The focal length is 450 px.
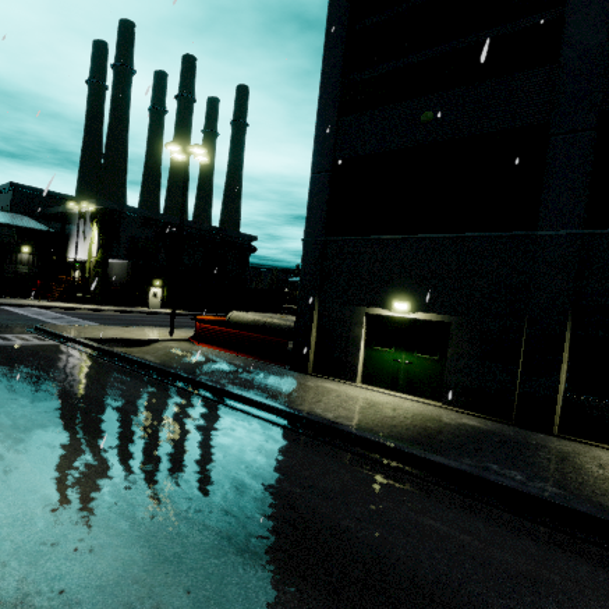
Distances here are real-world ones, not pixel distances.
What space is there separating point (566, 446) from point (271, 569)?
8.88 m

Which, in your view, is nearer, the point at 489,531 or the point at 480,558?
the point at 480,558

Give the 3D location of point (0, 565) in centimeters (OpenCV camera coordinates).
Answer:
(-295, 254, 400)

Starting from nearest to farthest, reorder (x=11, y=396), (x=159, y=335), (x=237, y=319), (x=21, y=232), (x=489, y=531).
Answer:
(x=489, y=531) < (x=11, y=396) < (x=237, y=319) < (x=159, y=335) < (x=21, y=232)

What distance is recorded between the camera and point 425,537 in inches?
227

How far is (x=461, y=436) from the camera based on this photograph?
11.0m

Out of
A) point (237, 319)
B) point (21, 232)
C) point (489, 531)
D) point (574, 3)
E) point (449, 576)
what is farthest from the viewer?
point (21, 232)

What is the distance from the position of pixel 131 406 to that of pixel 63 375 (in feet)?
12.3

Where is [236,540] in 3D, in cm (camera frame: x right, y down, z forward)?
(-81, 276, 505)

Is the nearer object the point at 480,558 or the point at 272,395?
the point at 480,558

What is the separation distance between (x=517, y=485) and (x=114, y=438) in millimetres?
6857

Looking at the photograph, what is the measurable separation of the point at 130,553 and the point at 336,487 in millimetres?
3411

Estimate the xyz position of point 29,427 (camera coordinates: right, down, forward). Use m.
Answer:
(-5.13, 2.30, 7.82)

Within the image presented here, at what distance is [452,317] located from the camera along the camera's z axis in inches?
539

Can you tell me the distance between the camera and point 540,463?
32.2 ft

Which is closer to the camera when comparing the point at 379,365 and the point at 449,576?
the point at 449,576

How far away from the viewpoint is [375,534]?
565cm

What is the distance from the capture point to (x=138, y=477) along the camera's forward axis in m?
6.34

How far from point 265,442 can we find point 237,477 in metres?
1.87

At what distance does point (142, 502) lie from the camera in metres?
5.62

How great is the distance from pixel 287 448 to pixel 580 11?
12.8m

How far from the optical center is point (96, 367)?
14.1 m

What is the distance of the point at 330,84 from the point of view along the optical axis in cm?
1696
